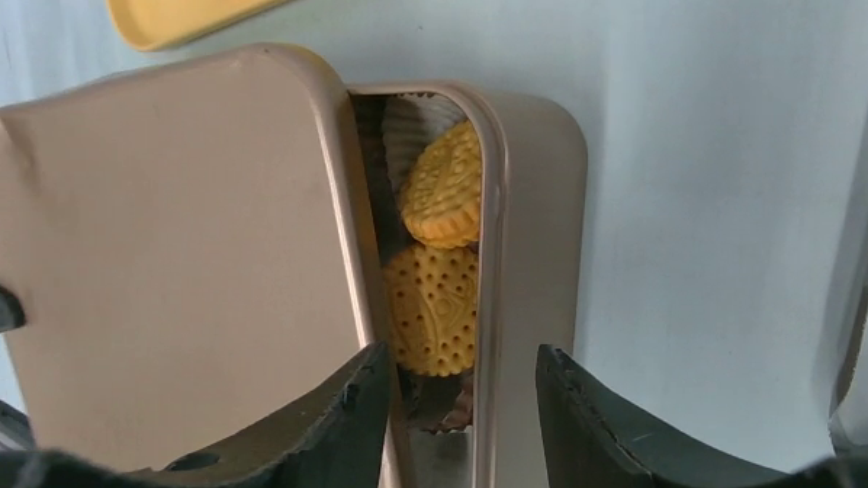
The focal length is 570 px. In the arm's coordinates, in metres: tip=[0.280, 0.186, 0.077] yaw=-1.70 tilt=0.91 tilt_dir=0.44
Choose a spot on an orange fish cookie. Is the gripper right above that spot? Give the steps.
Orange fish cookie: pixel (441, 192)
Where the gripper would land: (559, 318)
Gap right in the image ≈ -0.021 m
Gap up in the image ≈ 0.043 m
Image right, in the arm's axes = (cos(yaw), sin(yaw)) = (cos(-1.70), sin(-1.70)) = (-0.129, -0.992)
Image up, in the arm's axes = (-sin(yaw), cos(yaw)) = (0.992, -0.129)
Move = gap right × image right + gap up × image up = -0.021 × (-0.129, -0.992) + 0.043 × (0.992, -0.129) = (0.045, 0.015) m
New position = tip + move = (0.280, 0.186) + (0.045, 0.015) = (0.325, 0.201) m
Distance to move = √(0.045² + 0.015²) = 0.047 m
Lined up (within 0.02 m)? 0.047 ≥ 0.02, so no
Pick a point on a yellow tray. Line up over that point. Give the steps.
Yellow tray: pixel (158, 7)
Where the gripper would land: (559, 318)
Gap right in the image ≈ -0.221 m
Gap up in the image ≈ 0.139 m
Image right, in the arm's axes = (cos(yaw), sin(yaw)) = (cos(-1.70), sin(-1.70)) = (-0.129, -0.992)
Image up, in the arm's axes = (-sin(yaw), cos(yaw)) = (0.992, -0.129)
Move = gap right × image right + gap up × image up = -0.221 × (-0.129, -0.992) + 0.139 × (0.992, -0.129) = (0.166, 0.201) m
New position = tip + move = (0.280, 0.186) + (0.166, 0.201) = (0.446, 0.387) m
Distance to move = √(0.166² + 0.201²) = 0.261 m
Lined up already (within 0.02 m)? 0.261 ≥ 0.02, so no
